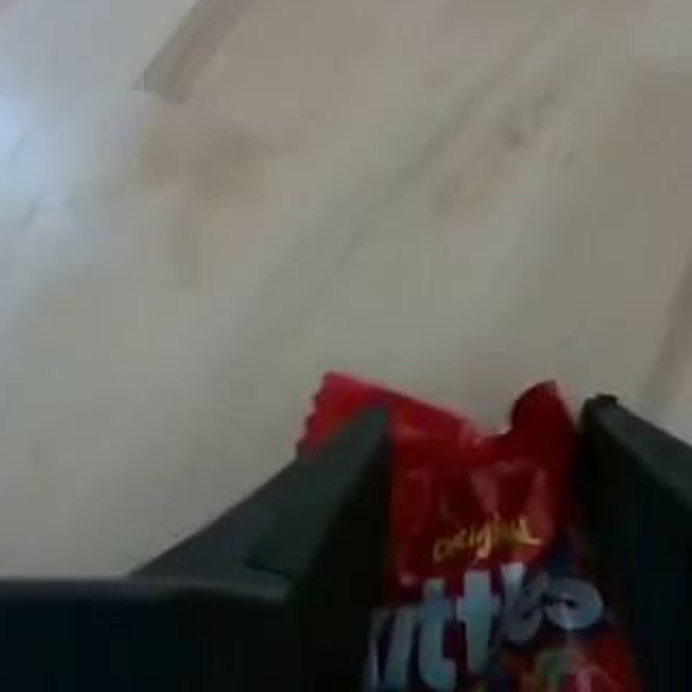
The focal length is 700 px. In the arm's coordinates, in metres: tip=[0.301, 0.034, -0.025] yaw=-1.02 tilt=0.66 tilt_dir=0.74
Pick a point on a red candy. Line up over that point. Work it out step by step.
Red candy: pixel (473, 544)
Where the gripper would land: (489, 434)
Error right in the image ≈ -0.002 m
Error up in the image ≈ -0.016 m
Image right, in the arm's axes = (cos(yaw), sin(yaw)) = (cos(-1.02), sin(-1.02)) = (0.523, -0.852)
Image up, in the arm's axes = (-sin(yaw), cos(yaw)) = (0.852, 0.523)
Move = error right × image right + error up × image up = -0.002 × (0.523, -0.852) + (-0.016) × (0.852, 0.523) = (-0.015, -0.007) m
New position = tip + move = (0.301, 0.034) + (-0.015, -0.007) = (0.286, 0.027) m
Distance to move = √((-0.015)² + (-0.007)²) = 0.017 m
Lined up before the move (within 0.02 m)? 0.017 < 0.02, so yes
